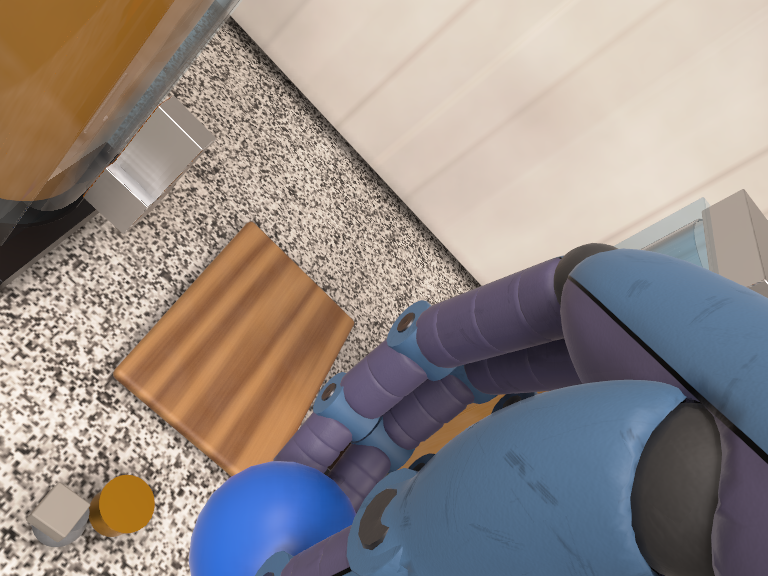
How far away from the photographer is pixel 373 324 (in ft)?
3.860

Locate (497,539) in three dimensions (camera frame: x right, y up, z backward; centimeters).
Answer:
(1.6, -3.5, -9.4)

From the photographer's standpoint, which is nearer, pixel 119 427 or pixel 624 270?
pixel 624 270

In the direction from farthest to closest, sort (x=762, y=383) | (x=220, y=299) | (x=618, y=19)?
1. (x=618, y=19)
2. (x=220, y=299)
3. (x=762, y=383)

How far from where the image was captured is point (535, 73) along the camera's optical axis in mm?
1160

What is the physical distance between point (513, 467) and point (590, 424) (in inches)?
0.49

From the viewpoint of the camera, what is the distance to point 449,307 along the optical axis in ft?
0.539

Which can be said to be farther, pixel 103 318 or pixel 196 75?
pixel 196 75

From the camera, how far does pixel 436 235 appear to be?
1411 mm

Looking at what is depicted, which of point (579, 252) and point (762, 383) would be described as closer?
point (762, 383)

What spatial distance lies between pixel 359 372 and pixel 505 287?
0.054 m

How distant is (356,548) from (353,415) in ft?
0.216

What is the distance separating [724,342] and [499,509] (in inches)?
1.46

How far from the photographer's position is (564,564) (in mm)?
88

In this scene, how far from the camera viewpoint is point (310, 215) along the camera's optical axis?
1193mm

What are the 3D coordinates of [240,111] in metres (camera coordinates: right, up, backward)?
(-0.252, 0.310, -1.191)

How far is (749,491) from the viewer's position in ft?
0.234

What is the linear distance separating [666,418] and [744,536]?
18 mm

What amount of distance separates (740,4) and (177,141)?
33.70 inches

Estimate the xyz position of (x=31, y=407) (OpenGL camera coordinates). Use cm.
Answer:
(-37.6, -12.7, -72.2)

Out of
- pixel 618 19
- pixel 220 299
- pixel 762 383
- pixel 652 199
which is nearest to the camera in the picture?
pixel 762 383

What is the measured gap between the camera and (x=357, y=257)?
1232 millimetres

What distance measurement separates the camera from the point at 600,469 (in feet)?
0.274
